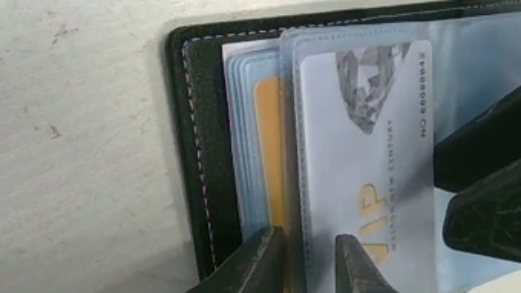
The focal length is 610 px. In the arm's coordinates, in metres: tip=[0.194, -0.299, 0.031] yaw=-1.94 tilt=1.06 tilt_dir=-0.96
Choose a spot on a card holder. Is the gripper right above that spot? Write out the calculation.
Card holder: pixel (195, 46)
Spot straight below the gripper: (294, 242)
Gap right in the picture ≈ -0.026 m
Gap up in the picture ≈ 0.047 m
Picture right, in the arm's axes = (cos(yaw), sin(yaw)) = (cos(-1.94), sin(-1.94)) = (-0.361, -0.933)
Picture up, in the arm's axes = (-sin(yaw), cos(yaw)) = (0.933, -0.361)
Move = gap right * picture right + gap up * picture up = -0.026 * (-0.361, -0.933) + 0.047 * (0.933, -0.361) = (0.053, 0.007) m
New position = tip + move = (0.194, -0.299) + (0.053, 0.007) = (0.247, -0.292) m
Distance to move = sqrt(0.053^2 + 0.007^2) = 0.053 m
Lined up (within 0.02 m)? 0.053 >= 0.02, so no
